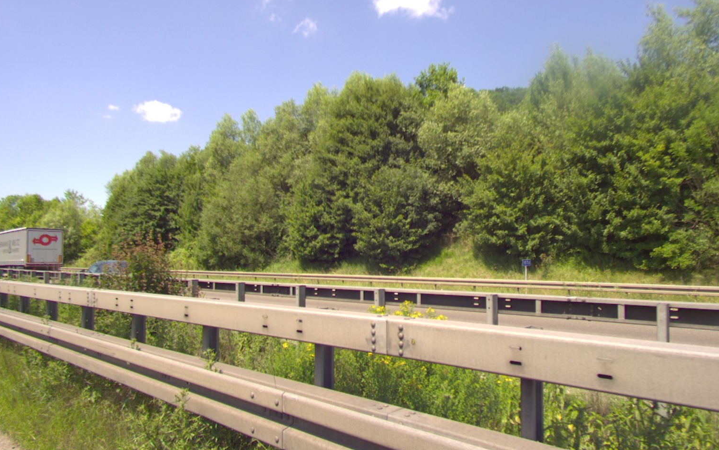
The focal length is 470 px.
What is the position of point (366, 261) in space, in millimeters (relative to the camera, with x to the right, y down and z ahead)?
(455, 2384, 31747)

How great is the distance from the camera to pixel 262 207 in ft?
132

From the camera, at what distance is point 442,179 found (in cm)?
3021

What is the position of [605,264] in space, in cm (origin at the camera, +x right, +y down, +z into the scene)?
(1143, 177, 2197)

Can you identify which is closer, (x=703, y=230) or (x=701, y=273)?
(x=703, y=230)

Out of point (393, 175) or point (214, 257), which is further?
point (214, 257)

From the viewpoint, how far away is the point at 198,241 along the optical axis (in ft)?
142

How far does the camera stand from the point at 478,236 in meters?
26.5

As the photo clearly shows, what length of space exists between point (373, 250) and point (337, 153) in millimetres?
7830

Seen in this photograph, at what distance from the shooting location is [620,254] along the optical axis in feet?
70.2

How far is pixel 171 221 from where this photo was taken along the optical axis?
2015 inches

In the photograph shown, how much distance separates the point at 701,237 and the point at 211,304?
19999 mm

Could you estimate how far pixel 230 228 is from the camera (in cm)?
3689

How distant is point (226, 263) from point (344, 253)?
12.9m

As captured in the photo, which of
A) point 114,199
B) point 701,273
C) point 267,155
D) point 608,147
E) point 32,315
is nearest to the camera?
point 32,315

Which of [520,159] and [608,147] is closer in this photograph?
[608,147]

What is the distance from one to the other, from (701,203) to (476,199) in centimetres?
962

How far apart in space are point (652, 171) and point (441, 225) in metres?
13.1

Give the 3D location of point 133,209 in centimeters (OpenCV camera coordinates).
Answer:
(-2476, -166, 5212)

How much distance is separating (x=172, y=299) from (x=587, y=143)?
22.5 m

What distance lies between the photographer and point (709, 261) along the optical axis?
1840cm

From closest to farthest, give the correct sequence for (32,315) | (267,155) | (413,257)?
(32,315) < (413,257) < (267,155)

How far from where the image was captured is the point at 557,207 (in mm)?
24380
